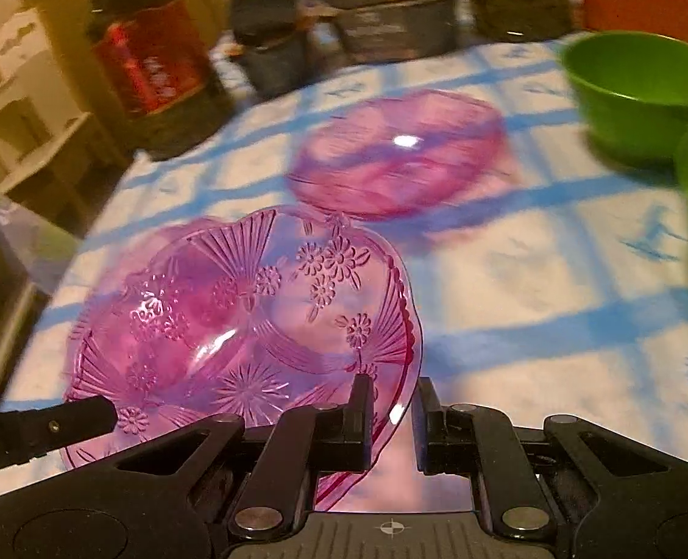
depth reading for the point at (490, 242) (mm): 308
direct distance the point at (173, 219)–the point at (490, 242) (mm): 340
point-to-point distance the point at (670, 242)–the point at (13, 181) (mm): 1818
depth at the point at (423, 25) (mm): 518
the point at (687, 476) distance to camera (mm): 55
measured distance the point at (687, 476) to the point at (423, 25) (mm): 589
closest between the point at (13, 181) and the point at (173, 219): point at (173, 219)
